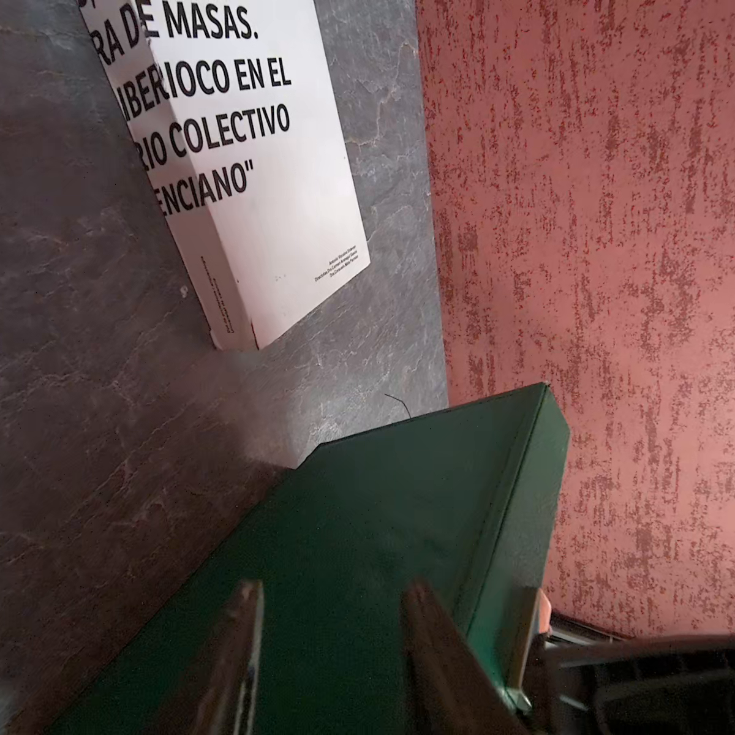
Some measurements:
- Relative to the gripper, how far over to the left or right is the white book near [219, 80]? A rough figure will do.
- 6 cm left
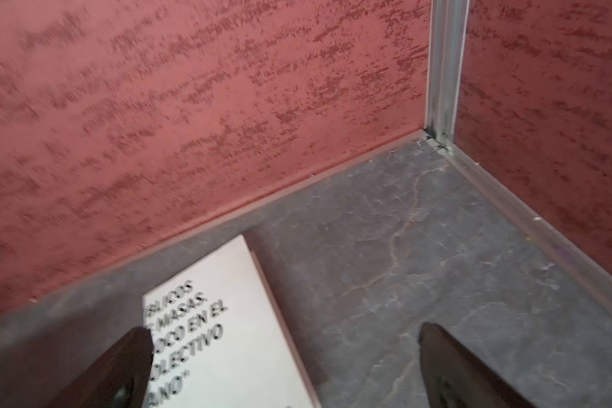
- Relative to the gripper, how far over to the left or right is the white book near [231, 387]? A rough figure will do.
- 5 cm left
